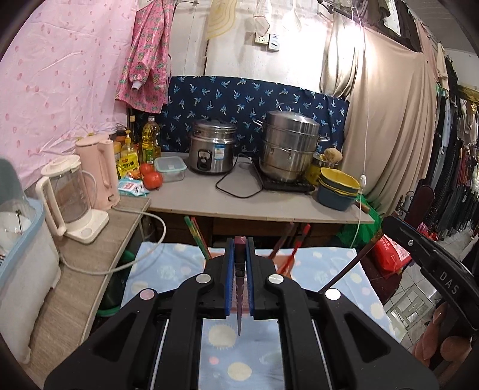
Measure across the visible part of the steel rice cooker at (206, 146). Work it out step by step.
True size ≈ 22.1 cm
Edge pixels: (190, 145), (233, 149)
Size in pixels = √((233 - 190)² + (149 - 145)²) = 43 px
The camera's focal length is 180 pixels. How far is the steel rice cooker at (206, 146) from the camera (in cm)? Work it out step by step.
Depth = focal length × true size / size in pixels = 180 × 22.1 / 43 = 92.5 cm
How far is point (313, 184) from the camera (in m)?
1.017
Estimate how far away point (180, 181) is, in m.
0.850
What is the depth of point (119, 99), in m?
0.690
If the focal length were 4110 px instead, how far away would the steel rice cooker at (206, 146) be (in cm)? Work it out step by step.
Depth = focal length × true size / size in pixels = 4110 × 22.1 / 43 = 2112.3 cm
